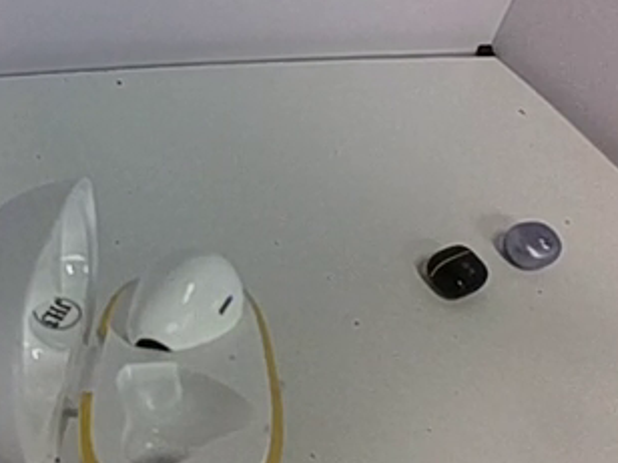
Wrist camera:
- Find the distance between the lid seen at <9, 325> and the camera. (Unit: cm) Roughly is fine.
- The photo places the lid seen at <9, 325> at a depth of 8 centimetres.
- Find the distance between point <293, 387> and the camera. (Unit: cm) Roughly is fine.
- The photo places point <293, 387> at a depth of 45 centimetres.
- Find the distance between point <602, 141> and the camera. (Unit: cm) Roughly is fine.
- The photo places point <602, 141> at a depth of 93 centimetres.
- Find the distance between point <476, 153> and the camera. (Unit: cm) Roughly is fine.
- The photo places point <476, 153> at a depth of 77 centimetres.
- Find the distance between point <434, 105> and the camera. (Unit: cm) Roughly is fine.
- The photo places point <434, 105> at a depth of 82 centimetres.
